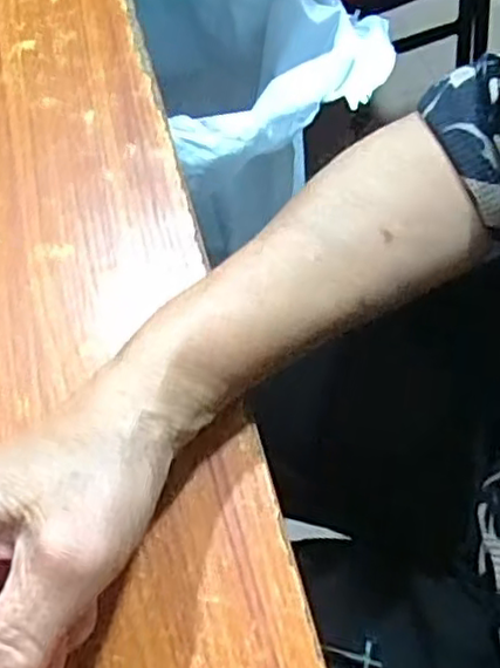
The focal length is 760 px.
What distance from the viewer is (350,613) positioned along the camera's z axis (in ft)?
1.378

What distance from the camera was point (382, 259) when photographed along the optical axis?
324mm

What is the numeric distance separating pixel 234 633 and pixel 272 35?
1.895ft

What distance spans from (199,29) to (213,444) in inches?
20.95

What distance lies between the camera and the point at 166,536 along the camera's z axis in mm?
313

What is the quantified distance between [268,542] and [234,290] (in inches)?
3.79

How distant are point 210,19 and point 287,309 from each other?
508mm

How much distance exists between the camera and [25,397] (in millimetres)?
339

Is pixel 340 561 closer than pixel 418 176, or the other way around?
pixel 418 176

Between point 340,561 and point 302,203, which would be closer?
point 302,203

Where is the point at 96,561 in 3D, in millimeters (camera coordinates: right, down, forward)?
(-45, 65, 233)

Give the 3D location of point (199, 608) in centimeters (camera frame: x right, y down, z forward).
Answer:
(-2.0, 9.9, 30.2)

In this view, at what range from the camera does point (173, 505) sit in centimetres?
31.8

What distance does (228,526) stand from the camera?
313 mm

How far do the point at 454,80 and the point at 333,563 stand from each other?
0.846ft

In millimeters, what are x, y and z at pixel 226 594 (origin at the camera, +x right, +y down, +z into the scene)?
(-10, 94, 304)

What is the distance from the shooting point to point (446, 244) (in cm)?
33.3

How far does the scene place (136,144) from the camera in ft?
1.311

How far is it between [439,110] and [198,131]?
0.237 m

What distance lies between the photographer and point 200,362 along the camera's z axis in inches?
11.29
